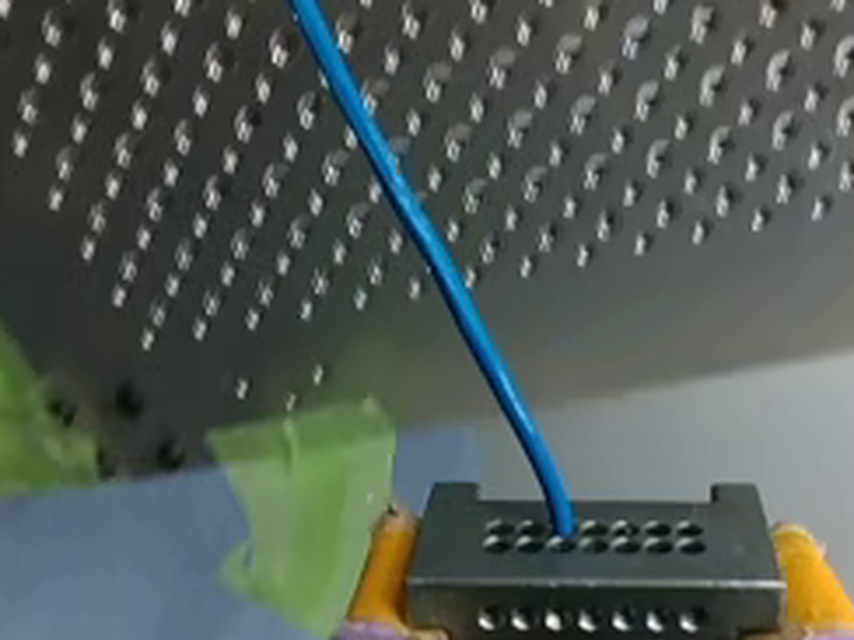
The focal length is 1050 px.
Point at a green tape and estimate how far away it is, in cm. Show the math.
Location: (306, 463)
Edges: (298, 418), (325, 633)
Apparent size = √((325 - 298)² + (633 - 418)²) = 217 px
Physical size ≈ 8.4 cm
Depth = focal length × physical size / apparent size = 1050 × 8.4 / 217 = 40.6 cm
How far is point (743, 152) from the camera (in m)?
0.336
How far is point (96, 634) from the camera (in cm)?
57.6
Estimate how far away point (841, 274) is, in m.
0.371
